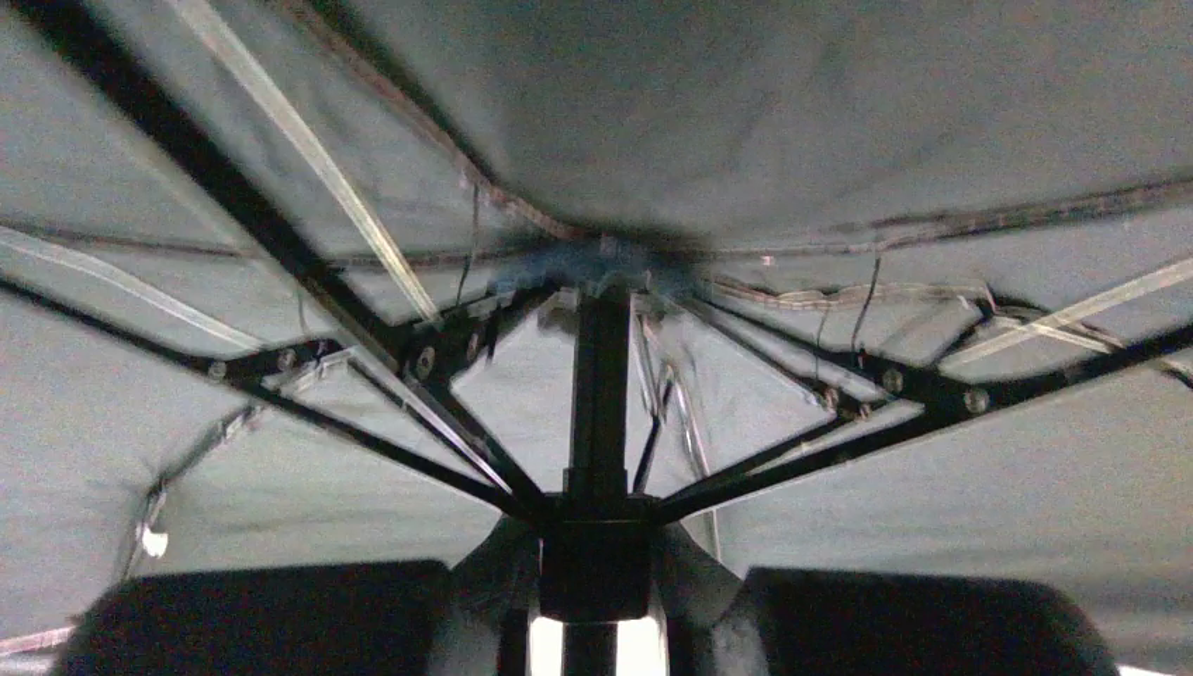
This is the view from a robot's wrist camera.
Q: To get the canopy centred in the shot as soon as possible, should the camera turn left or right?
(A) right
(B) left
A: A
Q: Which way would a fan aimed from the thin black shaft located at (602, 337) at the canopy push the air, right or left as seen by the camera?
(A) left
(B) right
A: B
